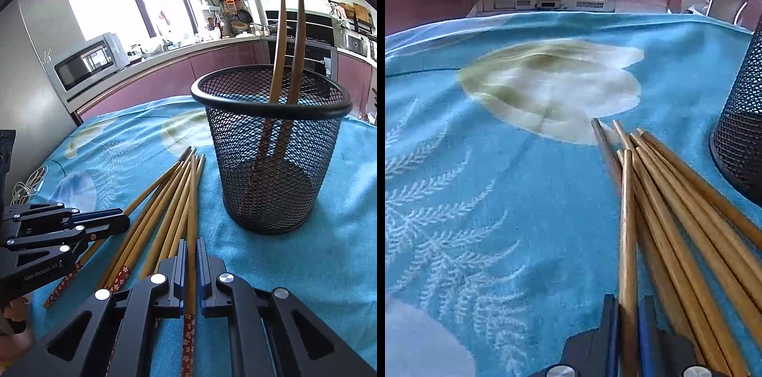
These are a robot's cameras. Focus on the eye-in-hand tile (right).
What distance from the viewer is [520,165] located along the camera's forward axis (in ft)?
0.568

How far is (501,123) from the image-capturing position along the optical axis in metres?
0.194

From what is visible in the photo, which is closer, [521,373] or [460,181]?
[521,373]

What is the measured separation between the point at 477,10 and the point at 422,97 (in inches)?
89.81

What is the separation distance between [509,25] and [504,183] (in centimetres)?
16.6

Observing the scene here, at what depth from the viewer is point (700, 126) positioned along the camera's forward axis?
0.666ft

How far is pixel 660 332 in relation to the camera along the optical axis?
9.5cm

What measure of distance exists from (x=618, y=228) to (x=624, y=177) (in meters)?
0.026

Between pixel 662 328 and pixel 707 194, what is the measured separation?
0.071 metres

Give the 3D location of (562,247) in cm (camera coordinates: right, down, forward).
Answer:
(-0.5, 2.4, 14.4)

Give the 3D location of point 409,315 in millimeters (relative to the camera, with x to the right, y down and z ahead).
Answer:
(-65, 47, 119)

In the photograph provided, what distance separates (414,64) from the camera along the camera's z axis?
23.2 cm

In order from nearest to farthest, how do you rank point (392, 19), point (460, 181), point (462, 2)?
1. point (460, 181)
2. point (392, 19)
3. point (462, 2)

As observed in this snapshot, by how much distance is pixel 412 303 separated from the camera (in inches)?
4.84

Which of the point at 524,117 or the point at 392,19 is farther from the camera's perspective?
the point at 392,19

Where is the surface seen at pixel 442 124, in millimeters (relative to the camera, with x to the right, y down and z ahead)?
(-75, -37, 190)

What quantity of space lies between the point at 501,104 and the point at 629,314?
0.472ft

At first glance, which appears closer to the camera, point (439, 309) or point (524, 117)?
point (439, 309)

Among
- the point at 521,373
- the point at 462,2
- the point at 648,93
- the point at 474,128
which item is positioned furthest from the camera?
the point at 462,2

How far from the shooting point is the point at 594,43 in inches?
10.45

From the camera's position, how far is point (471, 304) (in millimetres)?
125

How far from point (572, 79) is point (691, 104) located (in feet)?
0.263

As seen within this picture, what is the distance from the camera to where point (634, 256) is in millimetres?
135
